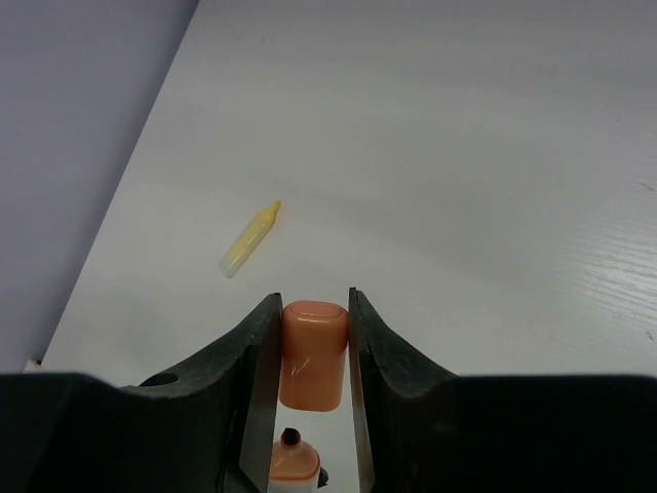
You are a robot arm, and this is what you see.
> From where this photo was taken, how far away is the point at (x=392, y=131)?
A: 0.086 metres
B: 0.407 metres
C: 0.187 metres
B
> The point at (x=392, y=131) is how far from the point at (x=381, y=69)?
A: 0.015 metres
B: 0.046 metres
C: 0.026 metres
D: 0.081 metres
D
> Find the real distance, not the image one, between the point at (x=606, y=148) and the point at (x=311, y=389).
A: 0.301 metres
B: 0.158 metres
A
